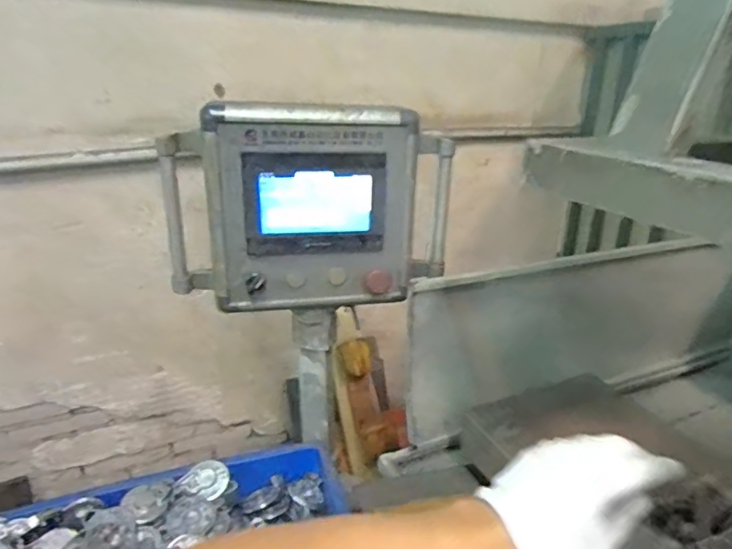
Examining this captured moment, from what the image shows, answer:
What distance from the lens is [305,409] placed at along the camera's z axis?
0.909 metres

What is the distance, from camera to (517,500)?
0.365 metres

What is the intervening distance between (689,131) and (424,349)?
0.443m

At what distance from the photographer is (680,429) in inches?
35.44

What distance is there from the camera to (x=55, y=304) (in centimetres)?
133.6

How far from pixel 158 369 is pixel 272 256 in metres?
0.956

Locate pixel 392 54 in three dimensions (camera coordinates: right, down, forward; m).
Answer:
(0.080, -0.637, 1.491)

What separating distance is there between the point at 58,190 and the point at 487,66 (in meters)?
1.246

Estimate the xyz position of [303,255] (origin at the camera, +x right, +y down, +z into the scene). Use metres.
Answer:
(-0.089, -0.028, 0.750)

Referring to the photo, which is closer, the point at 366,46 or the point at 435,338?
the point at 435,338

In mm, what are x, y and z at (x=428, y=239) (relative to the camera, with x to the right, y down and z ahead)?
(99, -55, 797)

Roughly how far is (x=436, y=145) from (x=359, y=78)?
0.843m

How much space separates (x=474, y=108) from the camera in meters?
1.679

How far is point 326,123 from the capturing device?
27.10 inches

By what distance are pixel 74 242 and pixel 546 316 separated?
1.129m

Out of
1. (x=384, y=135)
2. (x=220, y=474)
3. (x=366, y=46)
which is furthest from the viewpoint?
(x=366, y=46)

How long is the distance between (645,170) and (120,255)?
4.302 ft

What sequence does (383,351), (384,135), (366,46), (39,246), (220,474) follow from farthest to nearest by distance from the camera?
(383,351) > (366,46) > (39,246) > (220,474) > (384,135)

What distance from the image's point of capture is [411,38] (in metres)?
1.485

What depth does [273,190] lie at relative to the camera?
2.322 ft

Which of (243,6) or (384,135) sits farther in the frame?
(243,6)

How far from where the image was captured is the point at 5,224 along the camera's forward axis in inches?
48.38

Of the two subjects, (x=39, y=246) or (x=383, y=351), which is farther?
(x=383, y=351)
